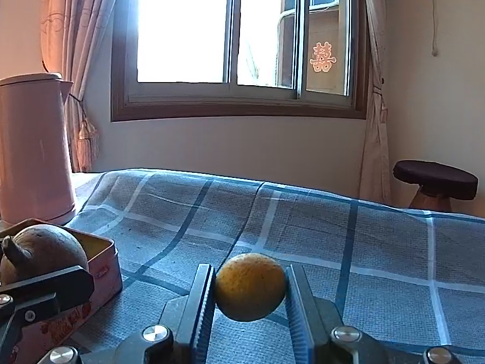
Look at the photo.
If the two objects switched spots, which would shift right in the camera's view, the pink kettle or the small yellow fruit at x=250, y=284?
The pink kettle
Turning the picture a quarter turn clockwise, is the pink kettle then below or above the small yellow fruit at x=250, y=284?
Above
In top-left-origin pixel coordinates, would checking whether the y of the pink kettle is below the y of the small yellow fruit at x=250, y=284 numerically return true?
Yes
